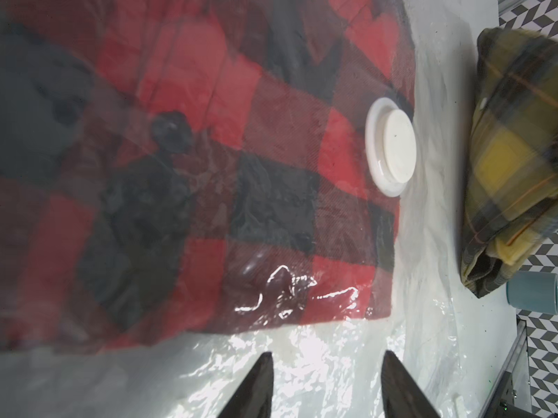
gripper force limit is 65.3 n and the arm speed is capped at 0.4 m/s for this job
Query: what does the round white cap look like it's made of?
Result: white plastic
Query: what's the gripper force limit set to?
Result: the gripper force limit is 65.3 n.
Query: In terms of distance from the camera, does the spot at pixel column 66, row 307 exceed the spot at pixel column 385, row 102? (yes/no)
Result: No.
Query: Assess if the bag seen at column 322, row 343 is at a larger distance from the camera than the spot at pixel column 279, row 257. (yes/no)
Result: Yes.
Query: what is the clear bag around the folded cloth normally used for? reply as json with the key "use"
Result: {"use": "storing and protecting things, such as folded fabric"}
Query: As seen in the photo, which lies farther from the camera: the spot at pixel column 216, row 94 or the spot at pixel column 422, row 295?
Result: The spot at pixel column 422, row 295.
Query: So how far away from us is the spot at pixel column 29, row 389 in this picture? Answer in mm.
Result: Approximately 82 mm.
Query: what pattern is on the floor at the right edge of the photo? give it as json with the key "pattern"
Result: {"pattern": "black and white geometric checks"}
